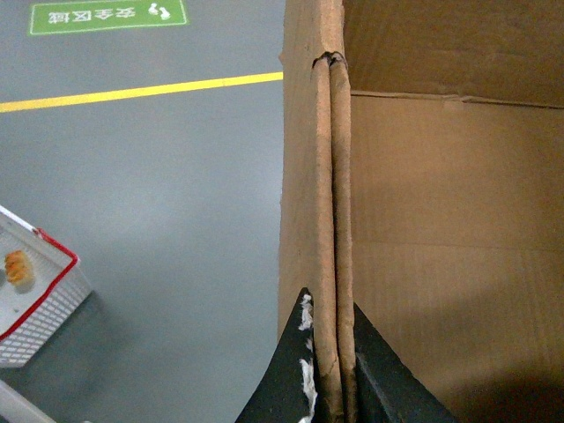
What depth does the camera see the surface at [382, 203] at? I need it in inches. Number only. 11.6
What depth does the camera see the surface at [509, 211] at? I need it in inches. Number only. 11.8
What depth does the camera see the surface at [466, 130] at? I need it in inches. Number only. 12.6
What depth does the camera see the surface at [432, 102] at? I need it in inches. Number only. 12.8
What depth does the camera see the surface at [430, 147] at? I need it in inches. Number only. 12.2
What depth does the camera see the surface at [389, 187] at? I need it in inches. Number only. 11.8
